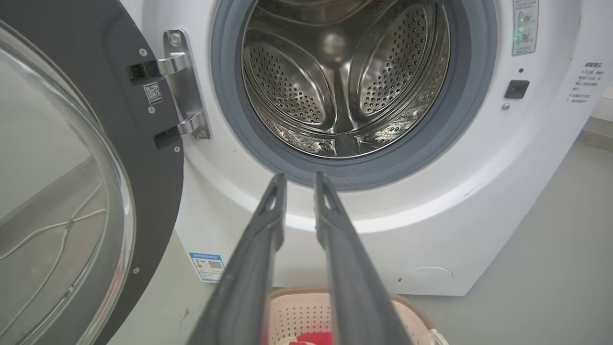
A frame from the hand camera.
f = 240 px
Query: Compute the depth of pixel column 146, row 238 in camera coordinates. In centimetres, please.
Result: 28.0 cm
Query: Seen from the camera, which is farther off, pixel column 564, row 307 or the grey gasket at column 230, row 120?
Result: Pixel column 564, row 307
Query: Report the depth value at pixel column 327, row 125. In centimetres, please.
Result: 73.2 cm
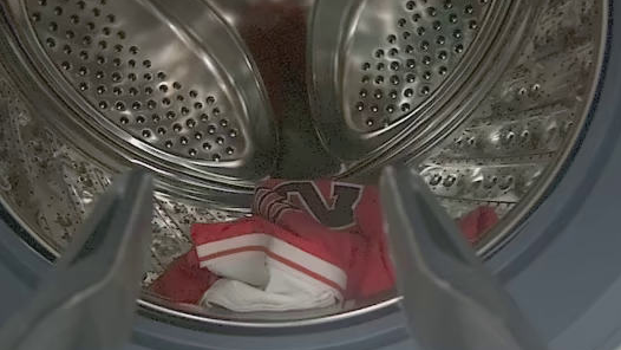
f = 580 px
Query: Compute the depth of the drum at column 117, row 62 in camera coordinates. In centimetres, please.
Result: 57.6 cm
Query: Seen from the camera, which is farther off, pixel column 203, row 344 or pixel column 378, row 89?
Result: Pixel column 378, row 89
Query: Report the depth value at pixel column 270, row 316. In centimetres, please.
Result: 37.2 cm
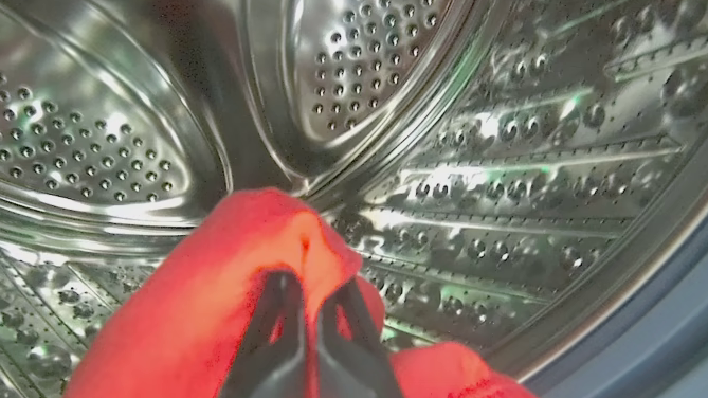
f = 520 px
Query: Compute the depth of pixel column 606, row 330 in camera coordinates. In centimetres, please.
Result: 19.6 cm
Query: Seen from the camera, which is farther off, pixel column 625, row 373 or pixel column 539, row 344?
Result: Pixel column 539, row 344
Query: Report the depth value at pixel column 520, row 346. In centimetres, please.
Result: 22.6 cm
